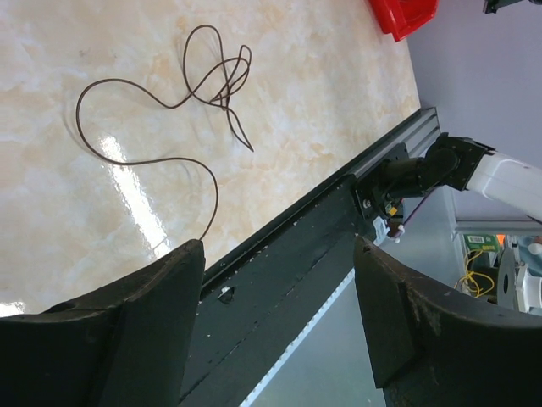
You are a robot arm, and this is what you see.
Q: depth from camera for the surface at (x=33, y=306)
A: 211 millimeters
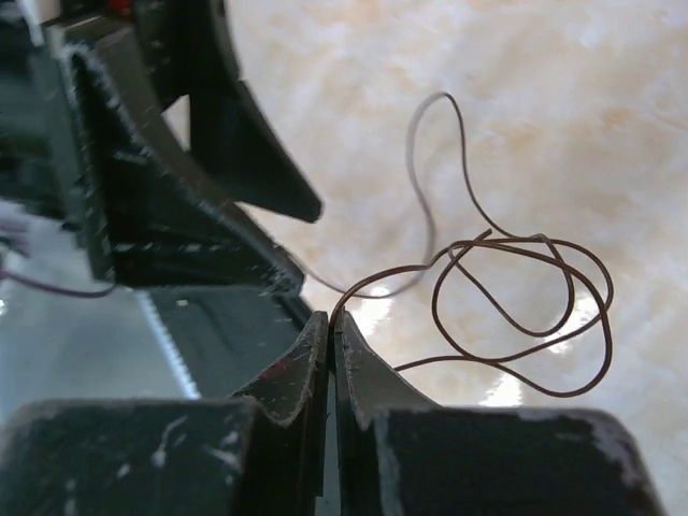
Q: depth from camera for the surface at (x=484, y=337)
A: 244 millimeters
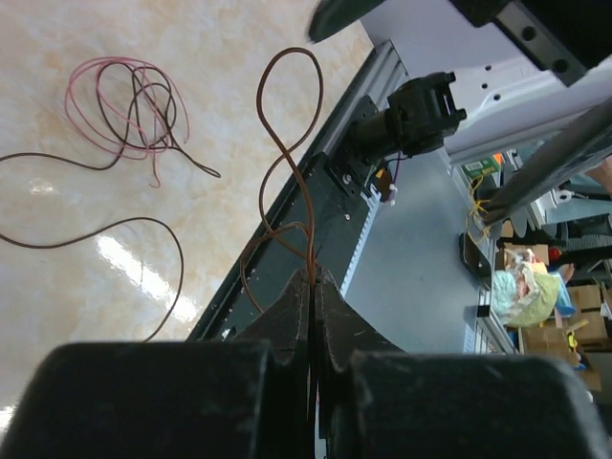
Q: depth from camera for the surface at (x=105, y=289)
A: 262 millimeters
